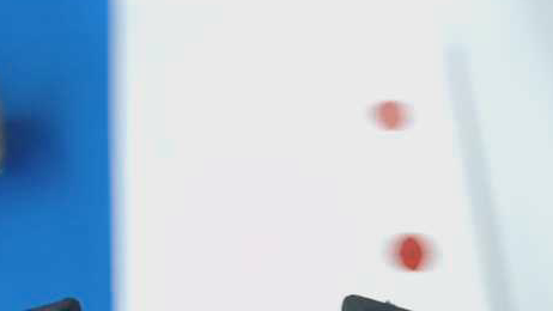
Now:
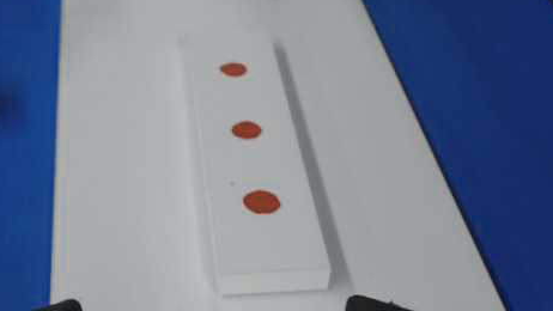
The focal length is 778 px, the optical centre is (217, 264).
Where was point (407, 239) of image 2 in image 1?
out of view
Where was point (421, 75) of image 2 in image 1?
out of view
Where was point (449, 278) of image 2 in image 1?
out of view
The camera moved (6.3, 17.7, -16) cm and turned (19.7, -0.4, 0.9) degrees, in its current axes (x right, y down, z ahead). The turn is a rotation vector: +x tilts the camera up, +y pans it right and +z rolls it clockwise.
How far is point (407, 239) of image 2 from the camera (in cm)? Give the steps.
In image 1: out of view, so can't triangulate
Estimated depth ≈ 39.3 cm
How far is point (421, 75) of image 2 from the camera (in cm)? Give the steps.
In image 1: out of view, so can't triangulate
Estimated depth ≈ 48.2 cm
